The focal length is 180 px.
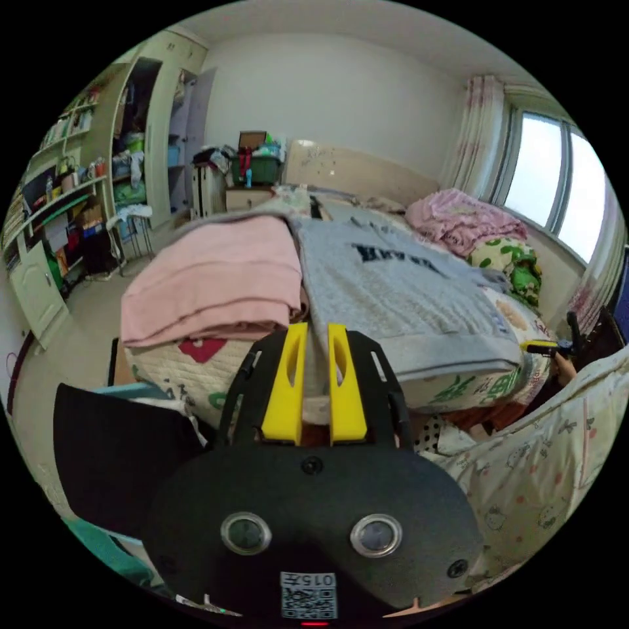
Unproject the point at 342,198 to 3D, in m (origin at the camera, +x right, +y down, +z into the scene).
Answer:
(0.390, -1.801, 2.360)

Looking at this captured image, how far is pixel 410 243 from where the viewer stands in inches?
41.06

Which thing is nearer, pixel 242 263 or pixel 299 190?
pixel 242 263

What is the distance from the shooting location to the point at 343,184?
2.642 m

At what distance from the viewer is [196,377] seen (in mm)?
331

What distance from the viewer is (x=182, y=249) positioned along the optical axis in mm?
370

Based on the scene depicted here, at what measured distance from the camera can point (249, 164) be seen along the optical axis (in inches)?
80.99

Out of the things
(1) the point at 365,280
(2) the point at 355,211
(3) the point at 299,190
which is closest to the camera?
(1) the point at 365,280

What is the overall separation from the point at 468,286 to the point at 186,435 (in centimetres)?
121.0

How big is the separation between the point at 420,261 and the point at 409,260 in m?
0.093

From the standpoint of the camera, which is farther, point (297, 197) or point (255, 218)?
point (297, 197)

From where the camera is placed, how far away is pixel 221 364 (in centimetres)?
33.7

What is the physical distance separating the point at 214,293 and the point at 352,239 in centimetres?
72.2

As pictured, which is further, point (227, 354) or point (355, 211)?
point (355, 211)

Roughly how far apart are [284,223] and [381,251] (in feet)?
1.473

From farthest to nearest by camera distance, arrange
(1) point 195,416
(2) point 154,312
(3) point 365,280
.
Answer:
1. (3) point 365,280
2. (1) point 195,416
3. (2) point 154,312

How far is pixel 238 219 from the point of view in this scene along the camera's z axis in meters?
0.584

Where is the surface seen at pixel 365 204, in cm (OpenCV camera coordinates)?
(70.1, -163.4, 222.5)

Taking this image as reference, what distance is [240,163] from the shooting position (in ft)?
6.624

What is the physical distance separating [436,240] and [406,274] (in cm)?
123.4

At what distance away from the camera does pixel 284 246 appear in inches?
18.54

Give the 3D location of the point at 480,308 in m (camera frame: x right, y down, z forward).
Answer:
(0.684, -0.049, 0.580)

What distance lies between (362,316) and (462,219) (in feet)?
6.070
